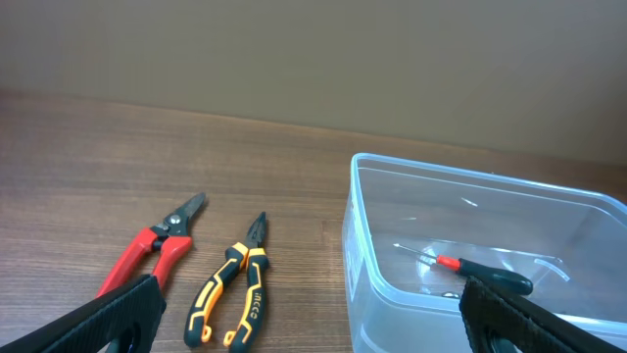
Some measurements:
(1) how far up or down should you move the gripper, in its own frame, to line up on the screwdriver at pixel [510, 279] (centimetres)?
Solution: 17.3 cm down
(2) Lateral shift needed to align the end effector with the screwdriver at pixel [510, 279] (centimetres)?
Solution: 20.9 cm right
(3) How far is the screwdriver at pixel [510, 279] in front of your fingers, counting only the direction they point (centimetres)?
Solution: 18.3 cm
